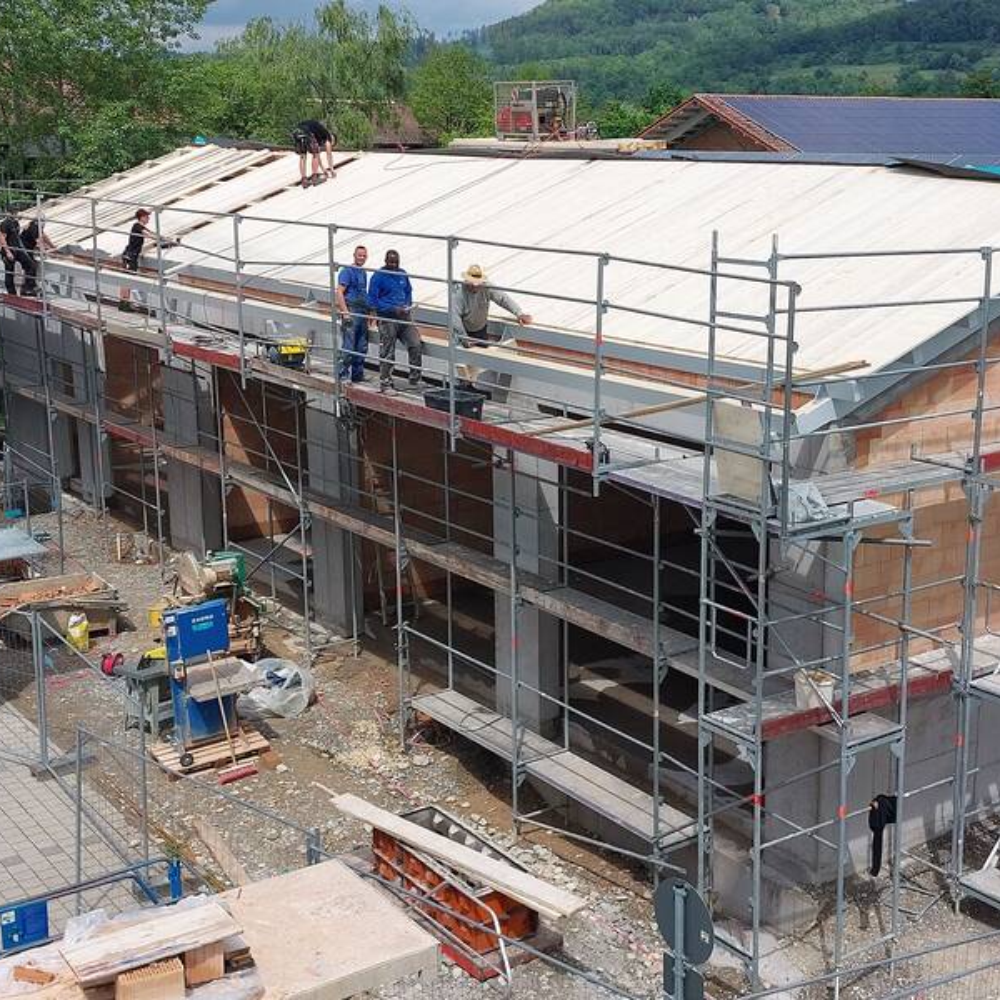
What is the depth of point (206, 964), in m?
7.586
